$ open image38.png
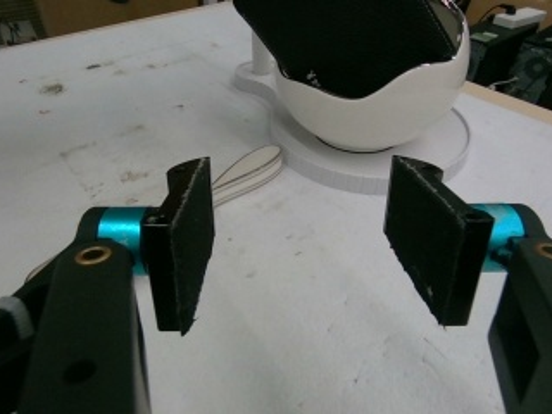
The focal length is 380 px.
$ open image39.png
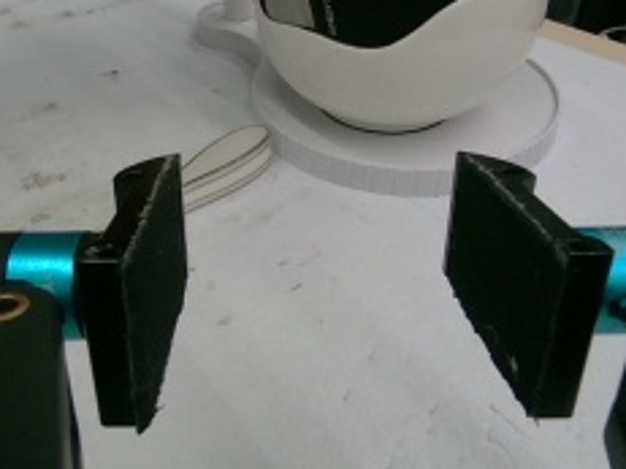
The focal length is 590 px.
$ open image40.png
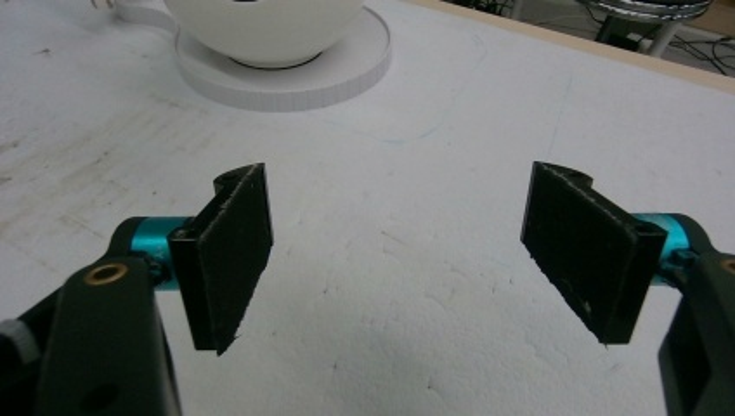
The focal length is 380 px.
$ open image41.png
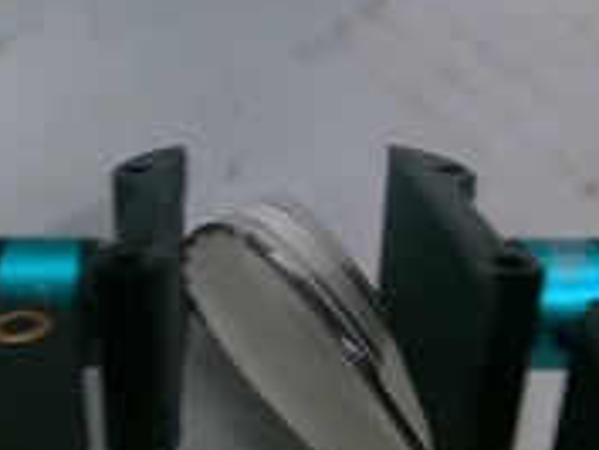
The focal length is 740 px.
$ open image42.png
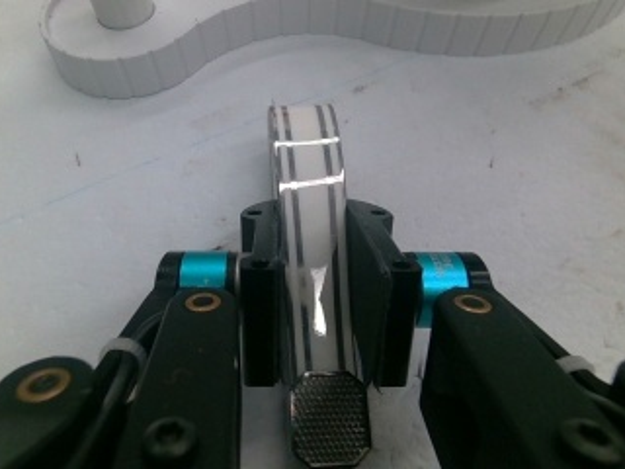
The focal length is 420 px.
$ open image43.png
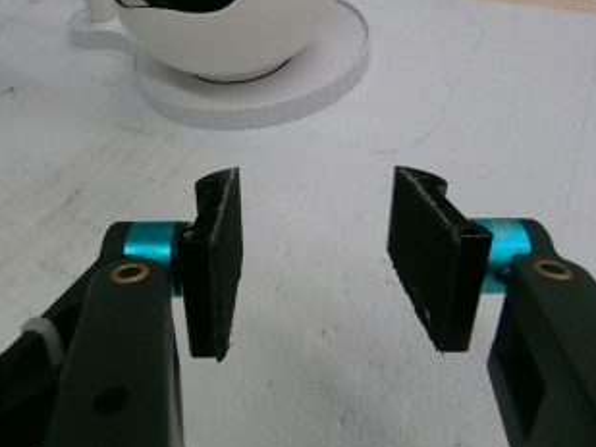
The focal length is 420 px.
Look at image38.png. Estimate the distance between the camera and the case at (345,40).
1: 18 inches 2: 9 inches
2
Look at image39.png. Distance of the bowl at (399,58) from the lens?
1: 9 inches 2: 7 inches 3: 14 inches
1
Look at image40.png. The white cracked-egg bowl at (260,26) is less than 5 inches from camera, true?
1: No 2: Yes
1
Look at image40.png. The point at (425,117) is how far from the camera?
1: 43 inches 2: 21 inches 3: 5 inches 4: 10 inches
4
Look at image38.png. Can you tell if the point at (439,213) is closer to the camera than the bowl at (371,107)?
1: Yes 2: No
1
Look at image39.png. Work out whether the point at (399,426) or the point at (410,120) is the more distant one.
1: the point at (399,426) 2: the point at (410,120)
2
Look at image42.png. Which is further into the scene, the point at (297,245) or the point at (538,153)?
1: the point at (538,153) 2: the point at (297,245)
1
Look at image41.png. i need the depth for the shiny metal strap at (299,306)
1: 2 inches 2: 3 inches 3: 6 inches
2
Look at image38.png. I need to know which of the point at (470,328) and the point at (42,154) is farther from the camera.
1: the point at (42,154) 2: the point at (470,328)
1
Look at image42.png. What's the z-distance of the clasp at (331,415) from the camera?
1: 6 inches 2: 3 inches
2
